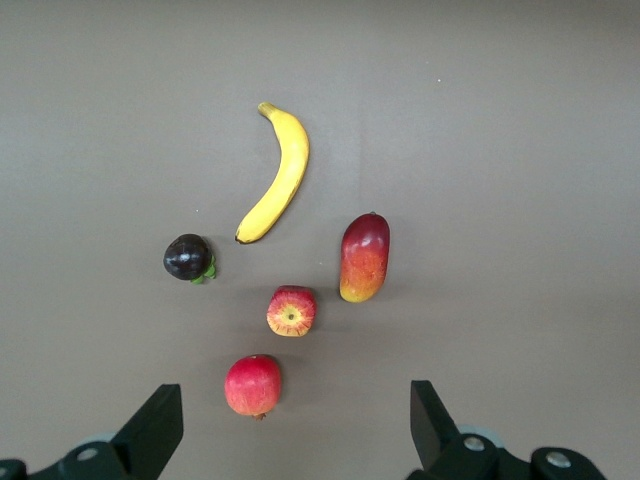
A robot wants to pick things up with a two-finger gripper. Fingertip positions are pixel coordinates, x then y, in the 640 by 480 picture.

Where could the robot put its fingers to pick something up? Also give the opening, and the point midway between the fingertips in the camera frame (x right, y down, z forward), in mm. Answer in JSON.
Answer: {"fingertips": [[224, 371], [284, 395]], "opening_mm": 90, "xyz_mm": [-95, 193, 537]}

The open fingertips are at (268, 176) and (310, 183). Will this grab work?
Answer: Yes

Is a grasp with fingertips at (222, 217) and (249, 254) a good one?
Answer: No

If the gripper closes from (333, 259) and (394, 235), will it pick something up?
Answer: Yes

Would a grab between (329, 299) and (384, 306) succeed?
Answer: No

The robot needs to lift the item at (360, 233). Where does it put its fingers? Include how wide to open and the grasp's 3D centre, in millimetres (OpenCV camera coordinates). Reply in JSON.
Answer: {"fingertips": [[333, 255], [394, 258]], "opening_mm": 81, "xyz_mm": [55, 17, 523]}

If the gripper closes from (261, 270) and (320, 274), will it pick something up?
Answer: No

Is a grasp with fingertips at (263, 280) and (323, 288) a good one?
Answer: No

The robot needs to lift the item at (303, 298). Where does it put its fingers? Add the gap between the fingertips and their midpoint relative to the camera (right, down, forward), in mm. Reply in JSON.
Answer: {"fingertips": [[264, 298], [321, 317]], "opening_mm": 82, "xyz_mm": [-40, 86, 524]}

